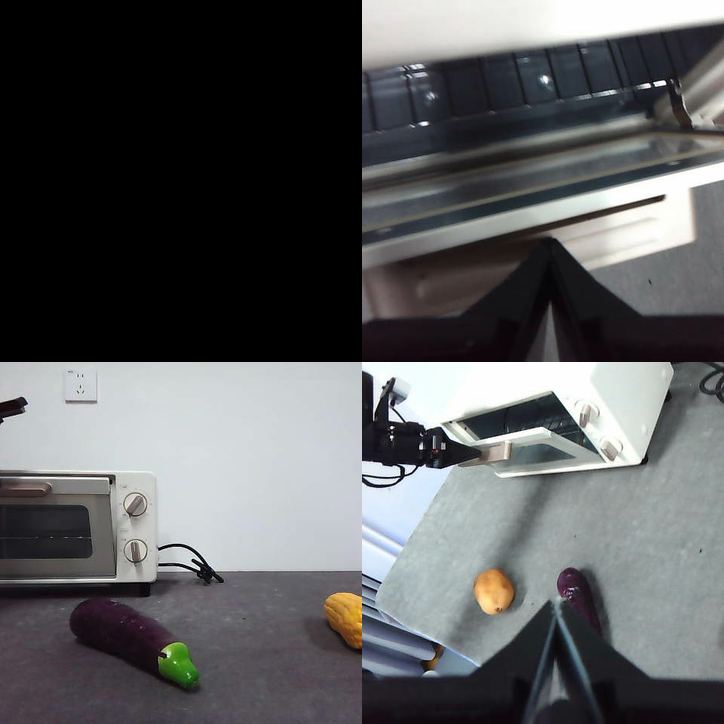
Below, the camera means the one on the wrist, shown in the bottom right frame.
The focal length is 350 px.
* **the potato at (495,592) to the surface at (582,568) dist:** 15.2 cm
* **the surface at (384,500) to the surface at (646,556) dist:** 133.3 cm
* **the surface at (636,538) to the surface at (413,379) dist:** 116.4 cm
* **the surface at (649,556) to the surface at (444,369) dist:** 103.9 cm
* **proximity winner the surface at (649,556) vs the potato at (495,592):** the surface at (649,556)
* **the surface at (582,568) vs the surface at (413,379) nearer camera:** the surface at (582,568)
